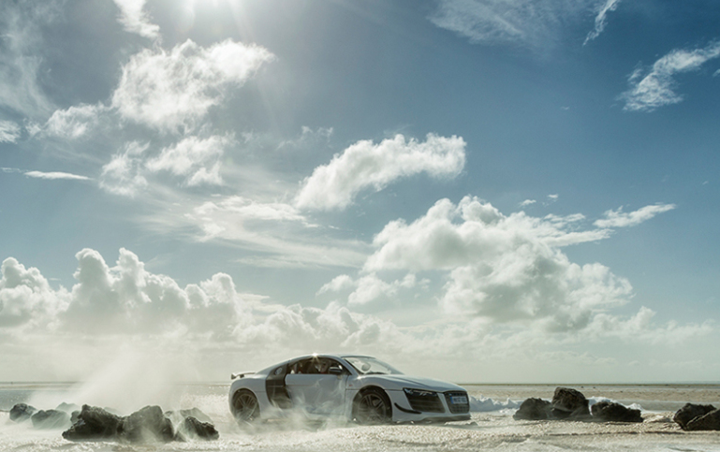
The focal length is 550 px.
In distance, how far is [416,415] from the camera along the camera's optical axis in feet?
30.0

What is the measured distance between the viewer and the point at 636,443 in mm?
5797

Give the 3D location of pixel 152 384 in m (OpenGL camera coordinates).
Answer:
(-5.99, -4.59, -15.84)

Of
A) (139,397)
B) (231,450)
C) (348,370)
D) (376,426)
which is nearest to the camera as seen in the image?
(231,450)

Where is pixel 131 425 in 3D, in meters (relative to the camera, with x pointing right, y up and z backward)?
(-2.91, -2.56, -7.00)

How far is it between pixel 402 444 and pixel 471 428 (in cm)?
237

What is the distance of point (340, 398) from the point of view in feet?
32.4

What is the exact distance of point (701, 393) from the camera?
2353 cm

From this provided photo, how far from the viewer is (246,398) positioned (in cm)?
1094

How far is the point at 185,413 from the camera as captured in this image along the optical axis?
384 inches

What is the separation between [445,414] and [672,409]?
883 cm

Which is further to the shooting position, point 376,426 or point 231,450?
point 376,426

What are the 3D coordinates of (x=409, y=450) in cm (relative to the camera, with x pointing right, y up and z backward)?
(52, -237, -574)

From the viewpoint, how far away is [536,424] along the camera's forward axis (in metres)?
8.79

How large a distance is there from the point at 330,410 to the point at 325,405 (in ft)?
0.50

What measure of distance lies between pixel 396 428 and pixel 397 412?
147 centimetres

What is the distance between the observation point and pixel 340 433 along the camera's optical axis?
7370 mm

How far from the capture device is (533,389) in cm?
3618

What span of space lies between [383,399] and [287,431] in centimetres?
170

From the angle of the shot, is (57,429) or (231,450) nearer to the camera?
(231,450)

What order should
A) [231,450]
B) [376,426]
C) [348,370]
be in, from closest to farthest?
[231,450] < [376,426] < [348,370]

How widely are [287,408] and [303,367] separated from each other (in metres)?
0.81

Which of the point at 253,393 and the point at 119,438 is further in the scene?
the point at 253,393
